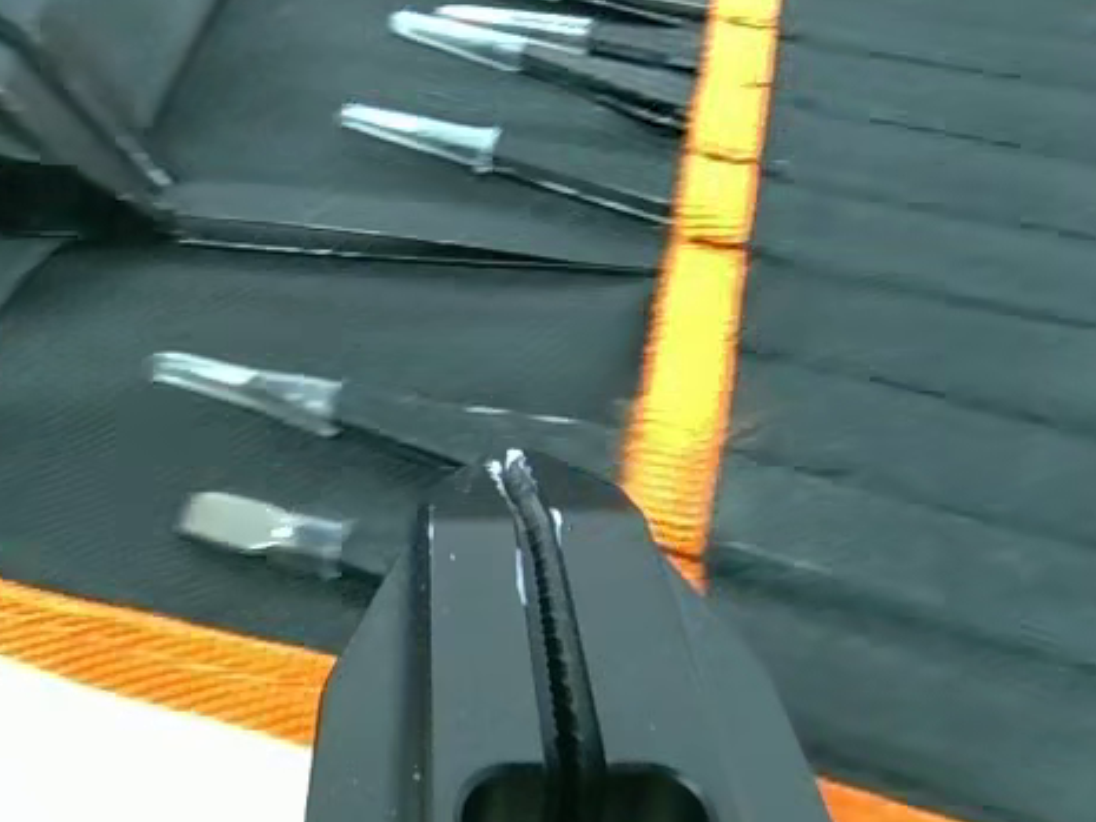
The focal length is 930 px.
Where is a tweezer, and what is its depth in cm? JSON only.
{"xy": [656, 97], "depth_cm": 13.9}
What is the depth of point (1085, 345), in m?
0.11
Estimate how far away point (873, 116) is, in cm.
13.4
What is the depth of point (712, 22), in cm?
14.6
